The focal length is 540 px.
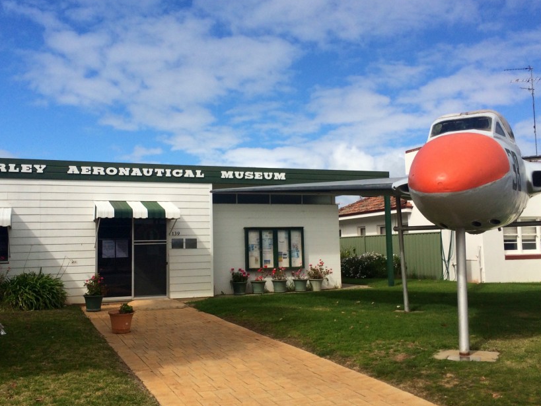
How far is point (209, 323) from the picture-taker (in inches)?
436

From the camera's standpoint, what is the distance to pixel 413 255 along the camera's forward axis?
2136 centimetres

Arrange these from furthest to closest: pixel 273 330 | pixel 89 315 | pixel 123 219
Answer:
pixel 123 219 → pixel 89 315 → pixel 273 330

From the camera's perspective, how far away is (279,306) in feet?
41.2

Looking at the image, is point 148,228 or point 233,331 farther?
point 148,228

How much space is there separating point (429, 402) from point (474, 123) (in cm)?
395

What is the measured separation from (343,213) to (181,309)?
1486 cm

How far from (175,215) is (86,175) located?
109 inches

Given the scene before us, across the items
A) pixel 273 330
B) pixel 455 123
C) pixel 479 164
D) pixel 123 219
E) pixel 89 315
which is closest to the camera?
pixel 479 164

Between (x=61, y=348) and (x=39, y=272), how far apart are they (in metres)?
6.43

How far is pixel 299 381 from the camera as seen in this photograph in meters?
6.60

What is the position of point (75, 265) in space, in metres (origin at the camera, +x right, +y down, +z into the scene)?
(-5.29, 1.69, 14.41)

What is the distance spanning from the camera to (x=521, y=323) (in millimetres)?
9553

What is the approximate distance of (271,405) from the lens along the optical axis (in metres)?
5.65

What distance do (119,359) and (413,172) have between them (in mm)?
4903

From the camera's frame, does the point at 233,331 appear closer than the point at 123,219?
Yes

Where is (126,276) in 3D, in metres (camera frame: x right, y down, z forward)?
(-4.11, 2.08, 15.20)

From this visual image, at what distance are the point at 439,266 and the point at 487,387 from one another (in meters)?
14.8

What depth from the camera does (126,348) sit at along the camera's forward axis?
28.3ft

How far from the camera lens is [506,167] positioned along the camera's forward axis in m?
6.63

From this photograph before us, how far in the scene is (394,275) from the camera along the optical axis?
21.4 m

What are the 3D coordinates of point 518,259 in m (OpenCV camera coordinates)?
(8.53, 1.95, 18.80)

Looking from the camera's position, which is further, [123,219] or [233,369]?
[123,219]
